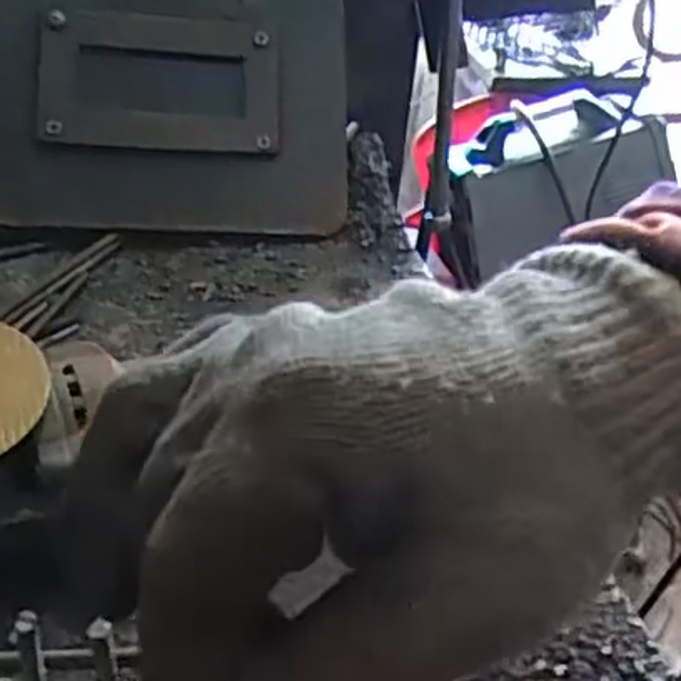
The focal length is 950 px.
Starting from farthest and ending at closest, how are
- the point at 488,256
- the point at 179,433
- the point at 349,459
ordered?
the point at 488,256 → the point at 179,433 → the point at 349,459

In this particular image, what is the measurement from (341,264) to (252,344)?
1.076 ft

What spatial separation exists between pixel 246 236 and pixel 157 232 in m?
0.05

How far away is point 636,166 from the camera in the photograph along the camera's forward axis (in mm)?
1568

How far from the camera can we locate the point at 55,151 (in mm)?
519

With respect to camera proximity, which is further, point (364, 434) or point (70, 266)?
point (70, 266)

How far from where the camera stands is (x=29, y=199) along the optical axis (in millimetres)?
528

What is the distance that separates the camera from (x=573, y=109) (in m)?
1.53

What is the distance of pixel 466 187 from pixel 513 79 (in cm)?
30.2

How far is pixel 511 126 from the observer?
1508 millimetres

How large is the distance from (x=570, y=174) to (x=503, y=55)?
0.919 feet

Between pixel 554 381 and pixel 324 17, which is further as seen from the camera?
pixel 324 17

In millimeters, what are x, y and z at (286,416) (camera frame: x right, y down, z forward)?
(-11, 15, 186)

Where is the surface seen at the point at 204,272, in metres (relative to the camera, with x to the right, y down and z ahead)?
(-0.075, -0.037, 0.522)

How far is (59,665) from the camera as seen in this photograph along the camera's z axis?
0.26 metres

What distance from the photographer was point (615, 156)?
1533mm

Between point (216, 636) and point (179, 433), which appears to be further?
point (179, 433)

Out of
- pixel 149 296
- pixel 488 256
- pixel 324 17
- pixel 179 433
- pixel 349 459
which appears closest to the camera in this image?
pixel 349 459

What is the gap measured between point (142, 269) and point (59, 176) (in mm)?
71

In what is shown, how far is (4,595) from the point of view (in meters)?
0.36

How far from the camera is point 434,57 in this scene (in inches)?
28.22

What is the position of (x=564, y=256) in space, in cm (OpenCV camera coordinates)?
(5.6, -2.1, 23.7)

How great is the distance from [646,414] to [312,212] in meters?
0.37
